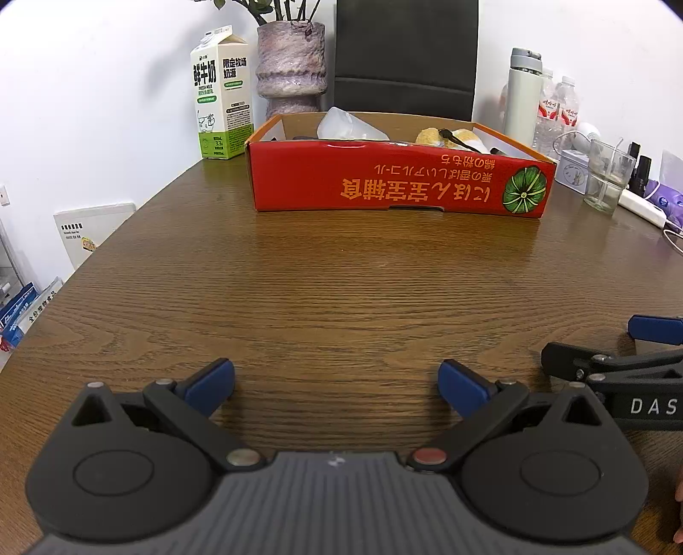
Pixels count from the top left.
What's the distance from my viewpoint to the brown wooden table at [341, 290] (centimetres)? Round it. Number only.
21
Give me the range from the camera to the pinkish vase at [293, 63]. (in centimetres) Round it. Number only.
44
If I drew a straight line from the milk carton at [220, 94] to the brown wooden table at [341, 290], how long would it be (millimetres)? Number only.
400
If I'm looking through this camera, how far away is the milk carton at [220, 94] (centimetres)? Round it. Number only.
40
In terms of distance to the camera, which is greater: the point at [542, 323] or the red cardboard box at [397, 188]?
red cardboard box at [397, 188]
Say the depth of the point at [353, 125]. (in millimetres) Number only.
326
